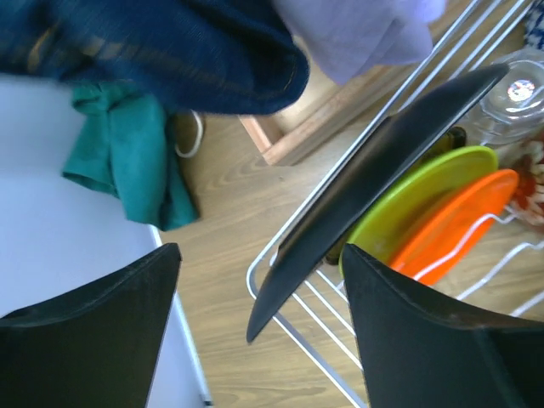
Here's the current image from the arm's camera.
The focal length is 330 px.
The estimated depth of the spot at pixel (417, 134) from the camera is 5.3 in.
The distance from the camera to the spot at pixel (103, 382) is 3.3 in.
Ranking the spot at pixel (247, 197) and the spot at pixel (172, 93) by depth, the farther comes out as the spot at pixel (247, 197).
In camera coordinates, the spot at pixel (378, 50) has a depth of 7.0 in.
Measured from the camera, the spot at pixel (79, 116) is 19.6 in away.
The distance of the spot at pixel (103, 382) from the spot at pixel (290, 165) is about 12.7 in.
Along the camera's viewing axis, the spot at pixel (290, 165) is 15.2 in out.
